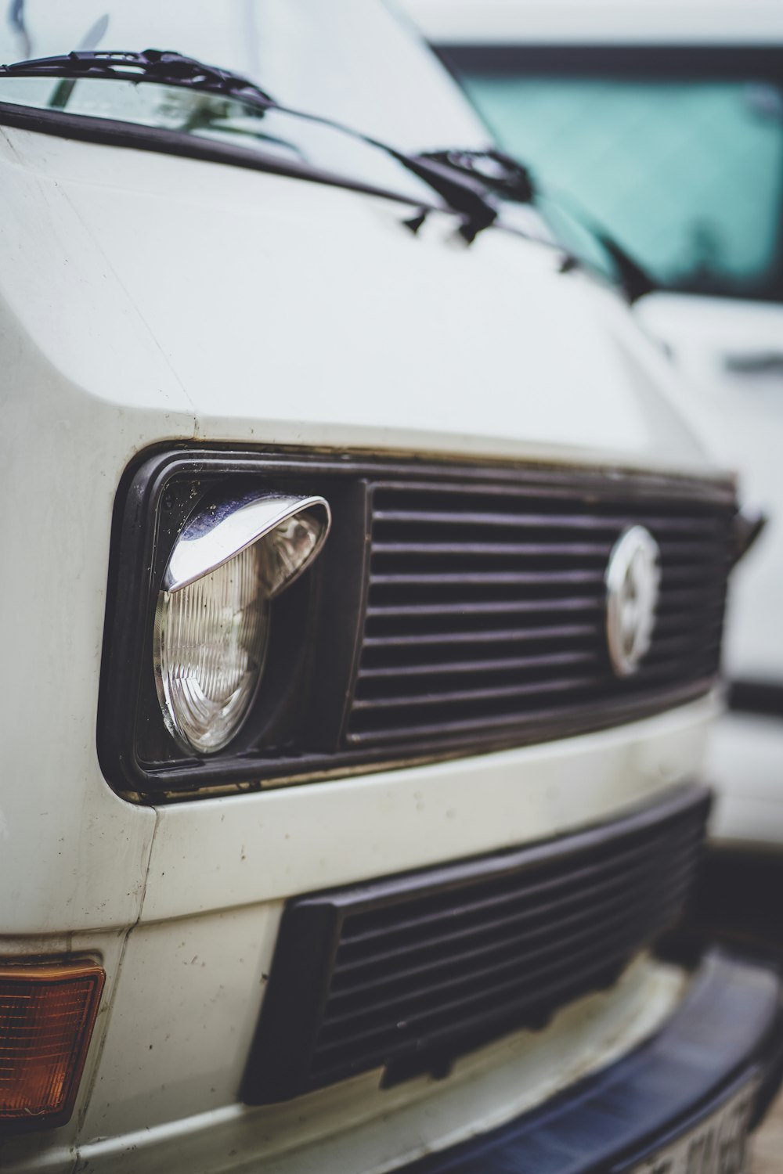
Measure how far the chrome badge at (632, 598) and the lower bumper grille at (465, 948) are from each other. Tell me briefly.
About 39 centimeters, straight-line.
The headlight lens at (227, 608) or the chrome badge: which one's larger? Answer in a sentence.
The headlight lens is larger.
